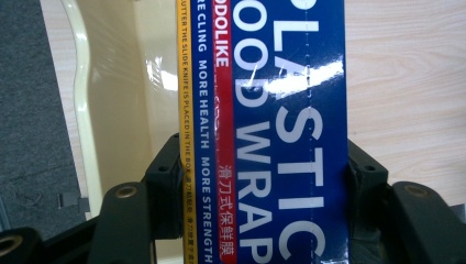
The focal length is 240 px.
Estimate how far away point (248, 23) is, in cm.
7.7
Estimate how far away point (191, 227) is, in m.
0.08
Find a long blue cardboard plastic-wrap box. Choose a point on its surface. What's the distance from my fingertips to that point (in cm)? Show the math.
Where the fingertips would meet: pixel (253, 147), depth ≈ 11.4 cm
Long blue cardboard plastic-wrap box: pixel (263, 79), depth ≈ 7.8 cm
Forward = object depth - fingertip depth = 7.8 - 11.4 = -3.6 cm
Right of the fingertips ≈ 0.0 cm
Down from the fingertips ≈ -2.4 cm
Total distance = √(forward² + right² + down²) = √((-3.6)² + 0.0² + (-2.4)²) = 4.3 cm
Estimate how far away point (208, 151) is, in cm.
7.8
